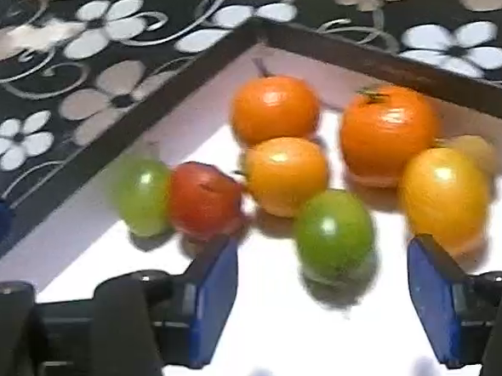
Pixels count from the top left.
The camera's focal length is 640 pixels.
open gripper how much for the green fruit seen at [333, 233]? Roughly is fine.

around 3 cm

